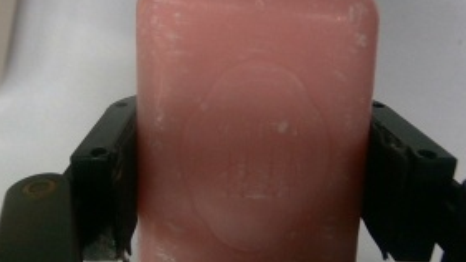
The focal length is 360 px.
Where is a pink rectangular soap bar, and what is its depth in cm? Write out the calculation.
Pixel: (256, 43)
Opposite edges: (140, 140), (367, 140)
Size in pixels = 367 - 140 = 227 px
Real size ~ 4.5 cm
Distance from the camera = focal length * real size / size in pixels = 360 * 4.5 / 227 = 7.1 cm
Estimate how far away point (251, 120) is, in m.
0.067
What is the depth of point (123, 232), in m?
0.071
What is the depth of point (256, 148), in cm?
6.8
